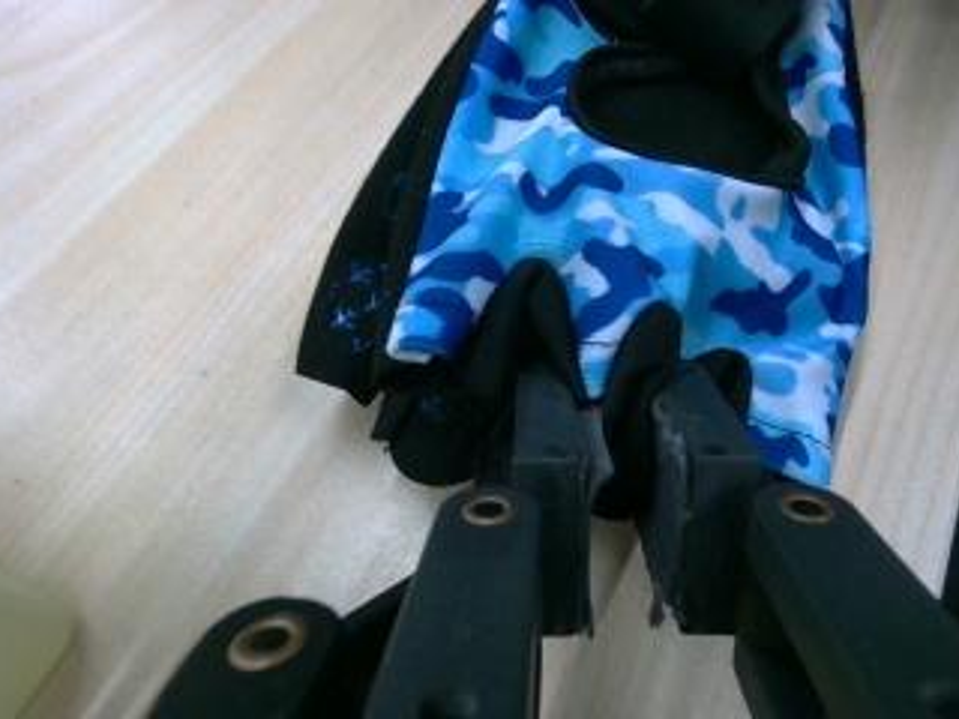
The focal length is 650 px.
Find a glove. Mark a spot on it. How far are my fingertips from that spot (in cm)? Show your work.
Where the fingertips would meet: at (609, 403), depth ≈ 11.4 cm
Glove: at (621, 232), depth ≈ 8.7 cm
Forward = object depth - fingertip depth = 8.7 - 11.4 = -2.7 cm
Right of the fingertips ≈ -0.1 cm
Down from the fingertips ≈ -2.4 cm
Total distance = √(forward² + right² + down²) = √((-2.7)² + (-0.1)² + (-2.4)²) = 3.6 cm
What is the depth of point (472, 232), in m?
0.09
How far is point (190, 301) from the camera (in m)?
0.14
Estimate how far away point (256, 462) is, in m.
0.12
